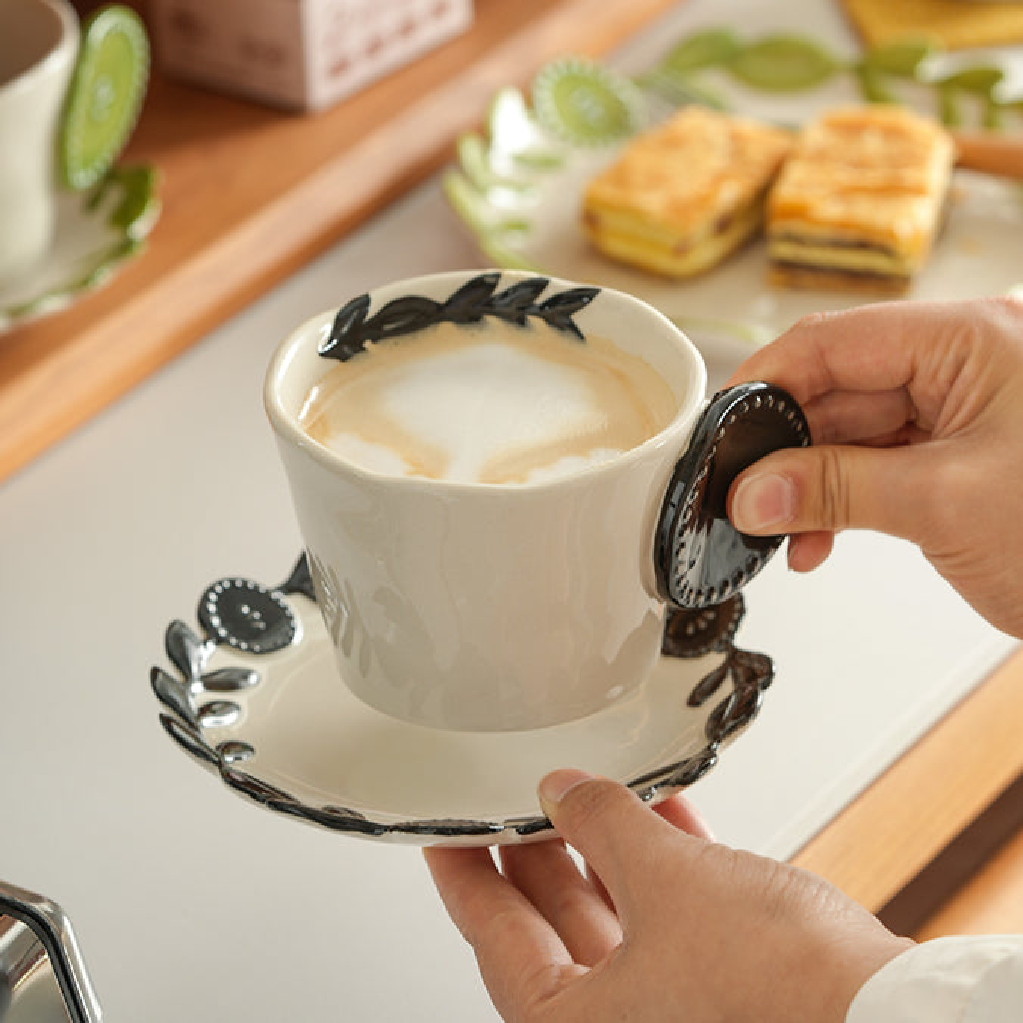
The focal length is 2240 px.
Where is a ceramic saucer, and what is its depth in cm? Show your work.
Position in the image: (427, 772)
Edge pixels: (164, 713), (731, 736)
Span in pixels = sqrt((731 - 164)^2 + (736 - 713)^2) = 567 px
True span: about 13.0 cm
Depth = focal length * true span / span in pixels = 2240 * 13.0 / 567 = 51.4 cm
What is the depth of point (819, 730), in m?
0.586
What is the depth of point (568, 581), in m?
0.485
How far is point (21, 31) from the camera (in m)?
0.712
